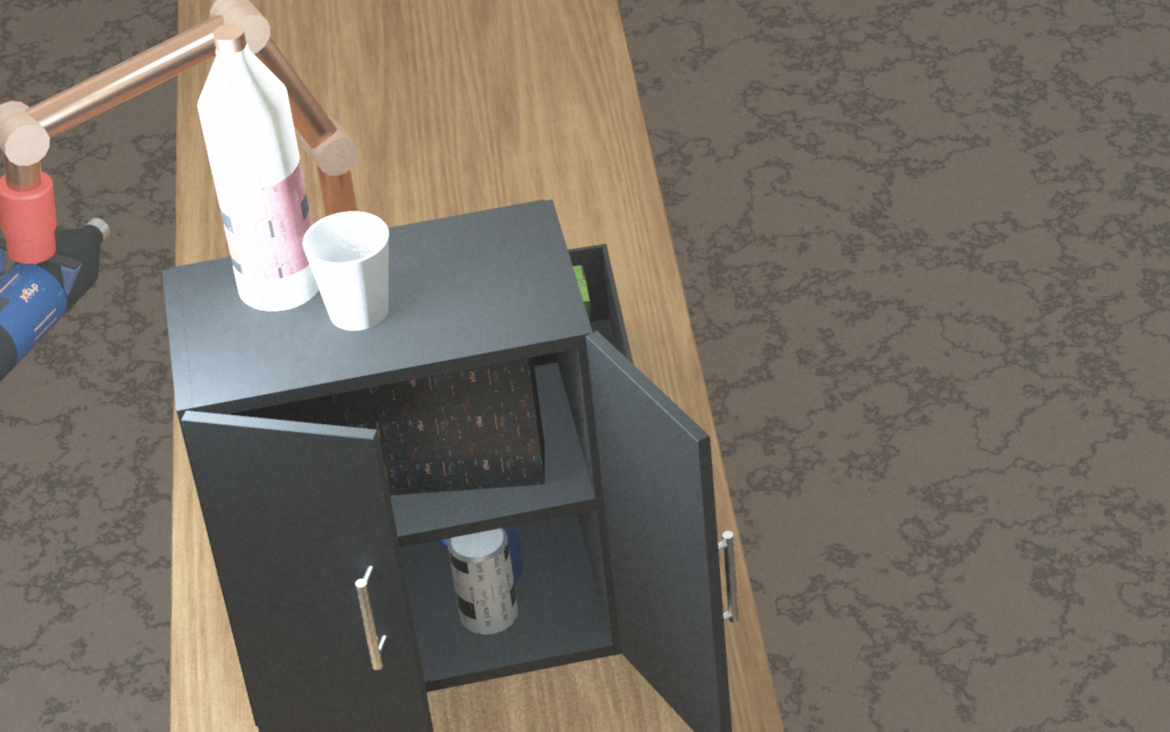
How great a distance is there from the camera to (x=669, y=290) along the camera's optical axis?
339.9 centimetres

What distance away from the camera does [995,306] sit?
171.17 inches

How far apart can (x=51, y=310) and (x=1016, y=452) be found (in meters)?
1.589

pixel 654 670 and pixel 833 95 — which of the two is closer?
pixel 654 670

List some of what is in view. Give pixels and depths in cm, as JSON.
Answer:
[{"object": "cup", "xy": [351, 267], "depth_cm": 258.8}, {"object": "can", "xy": [483, 581], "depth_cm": 287.6}]

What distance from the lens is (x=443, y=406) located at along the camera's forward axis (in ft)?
8.899

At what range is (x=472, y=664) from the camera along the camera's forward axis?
2904mm

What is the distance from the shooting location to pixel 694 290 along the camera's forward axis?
14.590 feet

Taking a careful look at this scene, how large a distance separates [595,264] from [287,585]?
768 millimetres

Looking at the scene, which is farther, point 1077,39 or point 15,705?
point 1077,39

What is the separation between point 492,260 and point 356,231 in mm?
153

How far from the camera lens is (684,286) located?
445.7cm

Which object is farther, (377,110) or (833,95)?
(833,95)

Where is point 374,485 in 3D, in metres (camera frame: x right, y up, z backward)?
(-0.206, -0.117, -2.569)

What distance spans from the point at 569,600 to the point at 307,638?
351mm

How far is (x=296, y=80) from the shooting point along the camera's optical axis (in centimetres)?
326.6

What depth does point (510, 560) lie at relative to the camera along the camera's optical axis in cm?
290.2

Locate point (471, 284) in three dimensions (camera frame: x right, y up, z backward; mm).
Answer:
(-117, 84, -2696)
